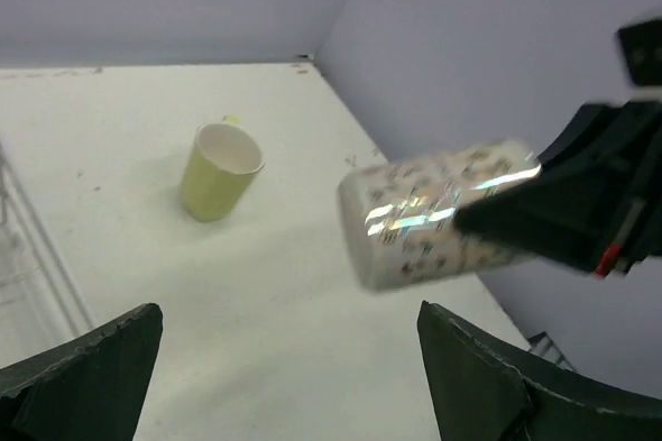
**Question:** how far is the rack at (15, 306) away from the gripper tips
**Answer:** 38.8 centimeters

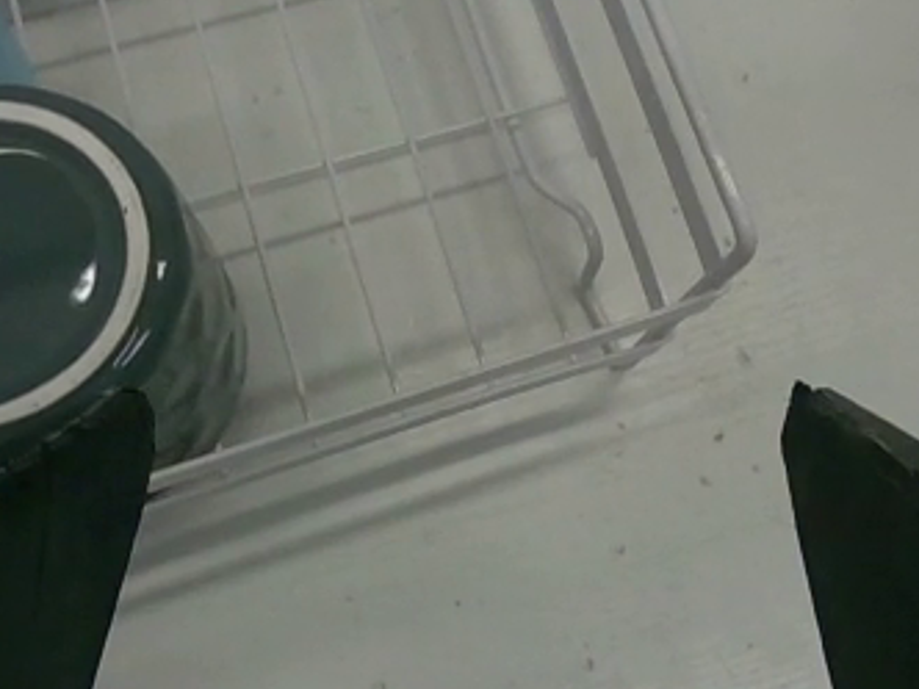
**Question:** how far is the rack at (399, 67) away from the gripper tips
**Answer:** 26.1 centimeters

